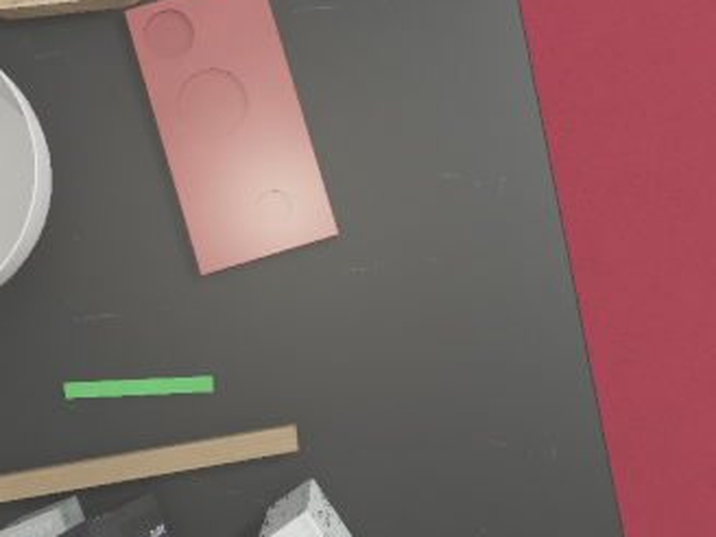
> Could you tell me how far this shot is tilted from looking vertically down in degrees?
1
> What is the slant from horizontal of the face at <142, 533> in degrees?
65
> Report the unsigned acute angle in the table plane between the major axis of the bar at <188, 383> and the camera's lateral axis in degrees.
3
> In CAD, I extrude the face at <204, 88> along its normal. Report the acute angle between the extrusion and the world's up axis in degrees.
1
